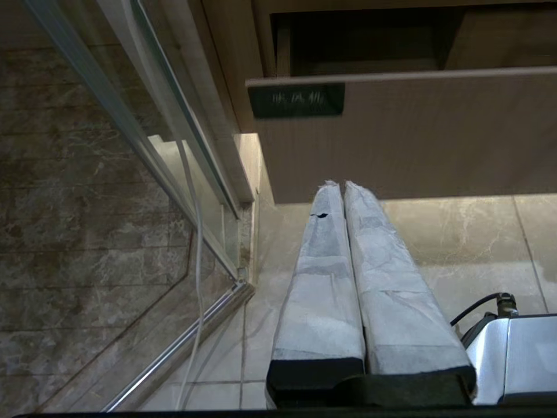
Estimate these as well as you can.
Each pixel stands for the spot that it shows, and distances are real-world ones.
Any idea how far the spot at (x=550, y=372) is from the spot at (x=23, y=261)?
871mm
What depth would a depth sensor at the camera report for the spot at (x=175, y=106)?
423mm
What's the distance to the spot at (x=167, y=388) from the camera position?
628mm
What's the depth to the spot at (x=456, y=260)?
676mm
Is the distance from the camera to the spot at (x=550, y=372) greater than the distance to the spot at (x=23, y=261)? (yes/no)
No
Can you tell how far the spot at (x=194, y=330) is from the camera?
642mm
